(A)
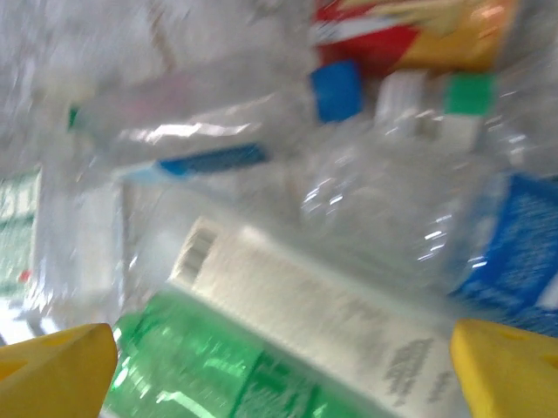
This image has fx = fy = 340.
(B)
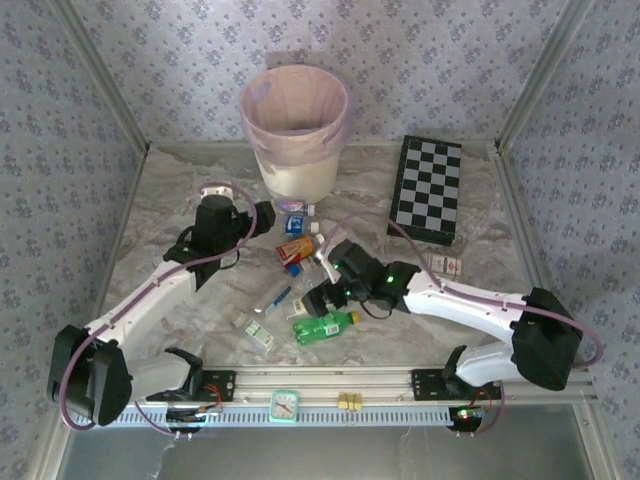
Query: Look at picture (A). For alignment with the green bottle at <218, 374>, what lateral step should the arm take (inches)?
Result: left 1.1 inches
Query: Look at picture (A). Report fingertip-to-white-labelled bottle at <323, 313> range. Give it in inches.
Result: 1.9 inches
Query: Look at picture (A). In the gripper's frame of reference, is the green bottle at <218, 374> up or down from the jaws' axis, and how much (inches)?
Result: down 2.4 inches
